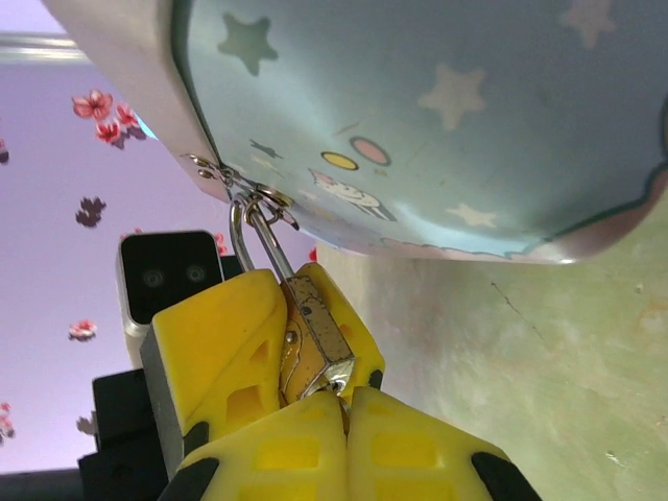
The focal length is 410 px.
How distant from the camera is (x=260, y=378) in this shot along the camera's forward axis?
9.8 cm

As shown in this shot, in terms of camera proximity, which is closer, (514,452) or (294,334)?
(294,334)

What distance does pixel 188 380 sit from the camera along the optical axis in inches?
3.73

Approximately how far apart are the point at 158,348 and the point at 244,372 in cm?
2.6

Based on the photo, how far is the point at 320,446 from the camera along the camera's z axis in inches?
2.67

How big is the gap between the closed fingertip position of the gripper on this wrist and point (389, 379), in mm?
271

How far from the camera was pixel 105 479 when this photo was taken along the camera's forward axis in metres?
0.127

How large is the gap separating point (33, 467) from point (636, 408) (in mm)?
872

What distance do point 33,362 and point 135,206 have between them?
316 millimetres

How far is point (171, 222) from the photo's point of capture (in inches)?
29.62

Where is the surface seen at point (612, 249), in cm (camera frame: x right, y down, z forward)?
(8.3, 0.0, 12.2)

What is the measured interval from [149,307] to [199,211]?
0.626 m

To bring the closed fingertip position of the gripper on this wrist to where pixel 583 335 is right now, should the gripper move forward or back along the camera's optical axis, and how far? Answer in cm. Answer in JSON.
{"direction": "forward", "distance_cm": 4.2}

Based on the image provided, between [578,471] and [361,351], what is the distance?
0.097m

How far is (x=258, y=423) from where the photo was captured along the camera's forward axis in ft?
0.246

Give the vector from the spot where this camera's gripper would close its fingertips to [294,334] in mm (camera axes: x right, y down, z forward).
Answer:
(-12, -17, 3)

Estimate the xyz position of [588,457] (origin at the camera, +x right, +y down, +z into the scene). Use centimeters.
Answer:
(8.5, 7.0, 13.6)

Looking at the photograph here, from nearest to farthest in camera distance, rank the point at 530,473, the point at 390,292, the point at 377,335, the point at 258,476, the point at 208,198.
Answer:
the point at 258,476
the point at 530,473
the point at 390,292
the point at 377,335
the point at 208,198

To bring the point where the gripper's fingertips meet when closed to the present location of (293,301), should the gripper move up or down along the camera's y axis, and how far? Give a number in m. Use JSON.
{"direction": "up", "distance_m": 0.025}

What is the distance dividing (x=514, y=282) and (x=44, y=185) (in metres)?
0.821

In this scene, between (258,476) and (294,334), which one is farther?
(294,334)

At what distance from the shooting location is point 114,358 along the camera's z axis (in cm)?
71.1

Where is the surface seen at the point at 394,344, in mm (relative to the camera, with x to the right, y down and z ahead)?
(47, 77, 333)

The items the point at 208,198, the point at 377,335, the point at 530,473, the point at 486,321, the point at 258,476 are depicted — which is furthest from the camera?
the point at 208,198

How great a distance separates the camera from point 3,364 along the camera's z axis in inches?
26.74

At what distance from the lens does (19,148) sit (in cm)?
71.6

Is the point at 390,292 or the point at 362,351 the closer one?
the point at 362,351
